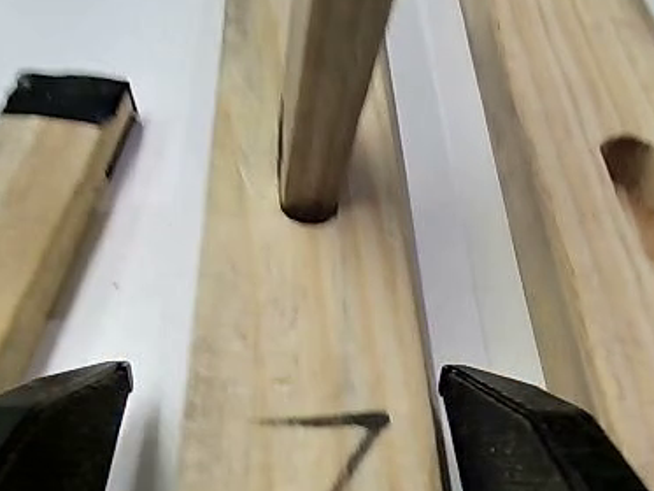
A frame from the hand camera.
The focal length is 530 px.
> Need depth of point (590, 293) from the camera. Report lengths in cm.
9.8
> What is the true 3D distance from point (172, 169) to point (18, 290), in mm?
49
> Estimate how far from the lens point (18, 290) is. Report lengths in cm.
9.9
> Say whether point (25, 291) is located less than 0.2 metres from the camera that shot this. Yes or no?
yes
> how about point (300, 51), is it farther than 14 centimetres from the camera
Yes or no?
no
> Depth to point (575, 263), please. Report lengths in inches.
4.0
